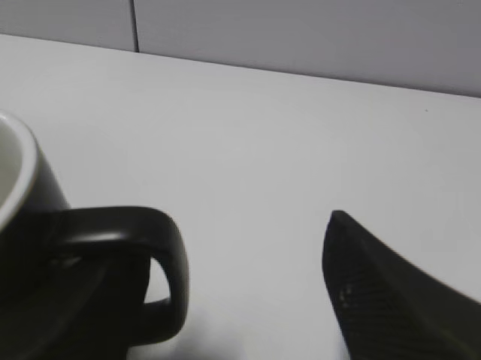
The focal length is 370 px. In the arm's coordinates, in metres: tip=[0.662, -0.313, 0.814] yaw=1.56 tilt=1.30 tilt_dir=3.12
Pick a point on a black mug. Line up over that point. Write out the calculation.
Black mug: at (101, 247)
Where the gripper would land: (234, 315)
Error right in the picture ≈ -0.032 m
Error up in the picture ≈ -0.023 m, ignoring height (the point only appears above the landing spot because of the viewpoint)
Picture right, in the arm's axes = (cos(yaw), sin(yaw)) = (cos(1.56), sin(1.56)) = (0.011, 1.000)
Picture up, in the arm's axes = (-sin(yaw), cos(yaw)) = (-1.000, 0.011)
Move = error right * picture right + error up * picture up = -0.032 * (0.011, 1.000) + (-0.023) * (-1.000, 0.011) = (0.023, -0.032) m
New position = tip + move = (0.662, -0.313) + (0.023, -0.032) = (0.685, -0.345) m
Length of the move = sqrt(0.023^2 + (-0.032)^2) = 0.039 m
Already lined up (within 0.02 m)? 0.039 >= 0.02, so no
